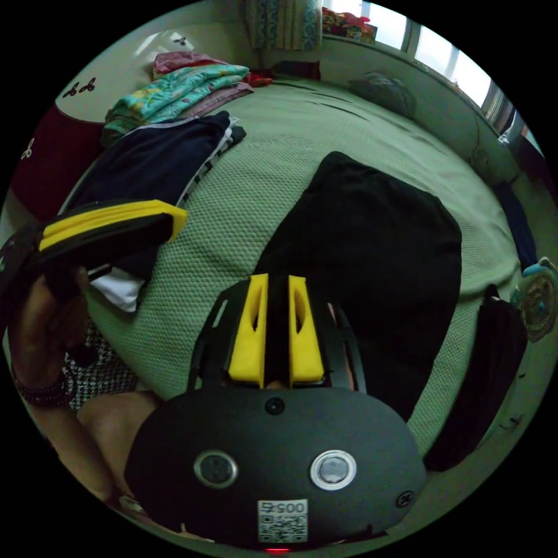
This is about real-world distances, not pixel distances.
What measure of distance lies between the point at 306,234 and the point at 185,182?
0.197m

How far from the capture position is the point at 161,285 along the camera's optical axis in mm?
192

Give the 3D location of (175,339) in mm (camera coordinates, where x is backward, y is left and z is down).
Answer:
(-183, 139, 73)

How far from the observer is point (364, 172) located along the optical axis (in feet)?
0.664

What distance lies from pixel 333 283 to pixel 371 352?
0.098 m

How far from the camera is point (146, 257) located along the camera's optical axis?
17.5 centimetres

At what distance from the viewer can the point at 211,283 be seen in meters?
0.195

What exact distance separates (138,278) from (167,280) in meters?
0.045

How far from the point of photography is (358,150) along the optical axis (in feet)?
0.872

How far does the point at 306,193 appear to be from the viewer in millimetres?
212

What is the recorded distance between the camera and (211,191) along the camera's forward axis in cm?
22.0

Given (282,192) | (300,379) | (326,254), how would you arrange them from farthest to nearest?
(282,192)
(326,254)
(300,379)

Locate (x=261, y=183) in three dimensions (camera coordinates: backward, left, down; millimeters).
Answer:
(-222, 29, -154)

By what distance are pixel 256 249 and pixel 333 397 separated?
184 millimetres

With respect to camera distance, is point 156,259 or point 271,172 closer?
point 156,259

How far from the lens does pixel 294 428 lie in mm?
39

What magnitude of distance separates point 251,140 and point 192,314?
1.154ft

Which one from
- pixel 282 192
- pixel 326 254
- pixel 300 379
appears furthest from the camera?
pixel 282 192

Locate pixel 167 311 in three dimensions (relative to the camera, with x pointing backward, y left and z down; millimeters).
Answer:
(-188, 152, 37)

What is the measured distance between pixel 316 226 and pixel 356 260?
66 mm

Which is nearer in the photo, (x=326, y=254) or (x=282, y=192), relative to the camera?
(x=326, y=254)

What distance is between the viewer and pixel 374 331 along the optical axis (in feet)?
0.565

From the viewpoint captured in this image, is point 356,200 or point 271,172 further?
point 271,172
